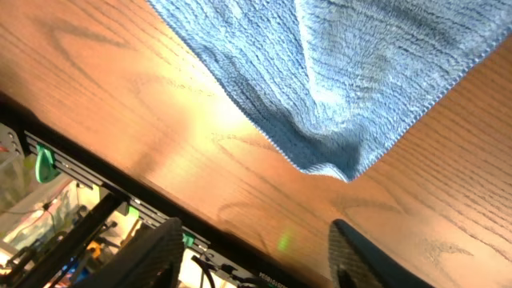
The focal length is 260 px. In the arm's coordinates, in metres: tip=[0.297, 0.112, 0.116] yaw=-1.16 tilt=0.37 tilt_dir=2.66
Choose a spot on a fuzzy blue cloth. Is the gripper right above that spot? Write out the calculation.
Fuzzy blue cloth: at (333, 69)
Going straight down, the gripper lands at: (304, 91)
Gap right in the picture ≈ 0.018 m
Gap up in the picture ≈ 0.021 m
Picture right, in the arm's axes = (cos(yaw), sin(yaw)) = (cos(-1.16), sin(-1.16)) = (0.399, -0.917)
Picture up, in the arm's axes = (-sin(yaw), cos(yaw)) = (0.917, 0.399)
Move = gap right × picture right + gap up × picture up = 0.018 × (0.399, -0.917) + 0.021 × (0.917, 0.399) = (0.026, -0.008) m
New position = tip + move = (0.297, 0.112) + (0.026, -0.008) = (0.323, 0.104) m
Length of the move = √(0.026² + (-0.008)²) = 0.027 m
Lined up (within 0.02 m)? 0.027 ≥ 0.02, so no
